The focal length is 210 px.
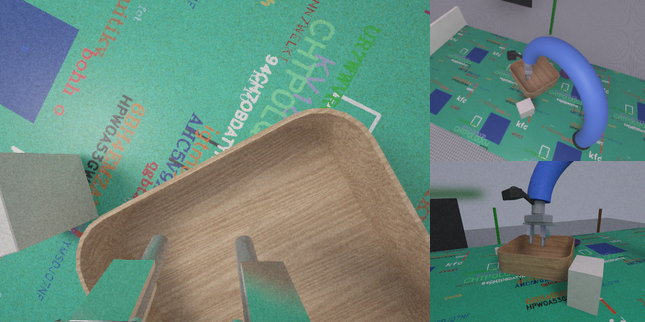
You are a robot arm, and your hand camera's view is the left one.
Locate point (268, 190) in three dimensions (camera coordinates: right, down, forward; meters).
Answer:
(0.057, 0.031, 0.220)

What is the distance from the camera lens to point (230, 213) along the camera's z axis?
22.4 cm

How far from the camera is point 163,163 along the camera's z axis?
0.233 m

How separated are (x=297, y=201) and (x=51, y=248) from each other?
29.0 centimetres

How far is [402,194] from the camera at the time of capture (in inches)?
5.66

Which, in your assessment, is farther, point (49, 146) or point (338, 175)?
point (49, 146)

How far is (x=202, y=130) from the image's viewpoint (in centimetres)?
22.9

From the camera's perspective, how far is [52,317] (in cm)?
24.9

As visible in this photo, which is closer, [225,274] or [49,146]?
[225,274]

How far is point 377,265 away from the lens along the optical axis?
0.691 feet

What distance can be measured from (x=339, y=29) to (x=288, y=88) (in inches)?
3.06

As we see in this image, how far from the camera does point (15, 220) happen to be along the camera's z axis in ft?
0.510

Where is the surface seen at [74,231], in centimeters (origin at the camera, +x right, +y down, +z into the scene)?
(-16.7, 8.3, 24.5)

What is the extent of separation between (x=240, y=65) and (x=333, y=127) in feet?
0.381

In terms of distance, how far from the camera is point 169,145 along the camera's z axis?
0.232 m

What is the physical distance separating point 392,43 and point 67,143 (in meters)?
0.368

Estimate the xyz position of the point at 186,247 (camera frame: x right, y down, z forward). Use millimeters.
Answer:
(-31, 96, 229)

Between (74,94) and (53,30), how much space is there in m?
0.081

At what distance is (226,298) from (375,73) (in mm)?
282

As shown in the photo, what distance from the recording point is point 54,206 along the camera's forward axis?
0.190m
